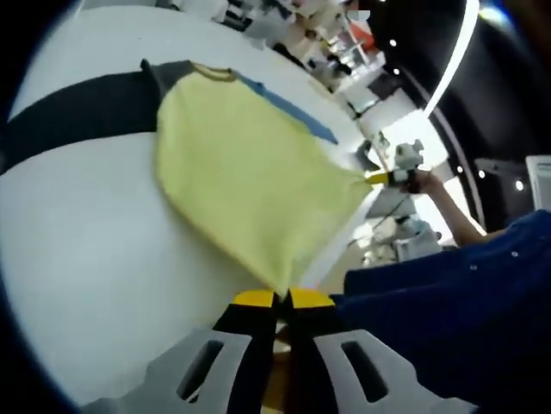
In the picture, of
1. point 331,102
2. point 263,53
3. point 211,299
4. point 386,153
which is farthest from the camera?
point 386,153

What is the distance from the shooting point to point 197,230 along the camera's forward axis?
15.8 centimetres

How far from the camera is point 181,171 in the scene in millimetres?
158

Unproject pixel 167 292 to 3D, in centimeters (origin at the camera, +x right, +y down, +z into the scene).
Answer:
(-9.1, 6.9, 11.7)

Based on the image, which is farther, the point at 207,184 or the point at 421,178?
the point at 421,178

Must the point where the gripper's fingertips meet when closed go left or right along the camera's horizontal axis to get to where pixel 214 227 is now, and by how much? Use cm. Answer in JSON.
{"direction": "left", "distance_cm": 5.5}

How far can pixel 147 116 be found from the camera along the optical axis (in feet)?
0.52

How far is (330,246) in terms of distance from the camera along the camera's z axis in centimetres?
31.2

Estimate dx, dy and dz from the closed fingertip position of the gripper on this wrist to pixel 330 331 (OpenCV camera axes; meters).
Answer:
(0.023, 0.000, -0.063)

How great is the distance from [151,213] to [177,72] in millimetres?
262

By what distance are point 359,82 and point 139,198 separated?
218.22 inches

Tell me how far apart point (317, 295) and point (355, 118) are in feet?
7.71

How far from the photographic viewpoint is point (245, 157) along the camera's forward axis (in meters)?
0.23

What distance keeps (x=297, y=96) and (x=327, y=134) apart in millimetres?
198

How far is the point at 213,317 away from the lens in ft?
0.44

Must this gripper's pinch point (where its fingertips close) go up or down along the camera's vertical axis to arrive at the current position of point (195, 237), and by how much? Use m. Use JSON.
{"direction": "up", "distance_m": 0.023}

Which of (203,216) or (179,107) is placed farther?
(179,107)

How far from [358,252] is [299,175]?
2.44m

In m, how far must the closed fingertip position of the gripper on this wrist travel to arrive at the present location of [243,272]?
0.06

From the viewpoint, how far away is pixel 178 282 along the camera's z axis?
0.420 feet

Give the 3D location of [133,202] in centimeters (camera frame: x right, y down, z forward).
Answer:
(-13.0, -0.5, 12.5)

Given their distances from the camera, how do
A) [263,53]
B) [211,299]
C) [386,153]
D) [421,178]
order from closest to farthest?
[211,299], [421,178], [263,53], [386,153]

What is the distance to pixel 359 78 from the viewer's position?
3.67m

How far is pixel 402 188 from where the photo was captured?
38.9cm

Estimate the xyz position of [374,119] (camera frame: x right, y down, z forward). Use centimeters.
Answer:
(284.5, -263.2, 450.8)

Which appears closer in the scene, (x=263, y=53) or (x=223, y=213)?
(x=223, y=213)

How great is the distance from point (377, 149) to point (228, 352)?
3731mm
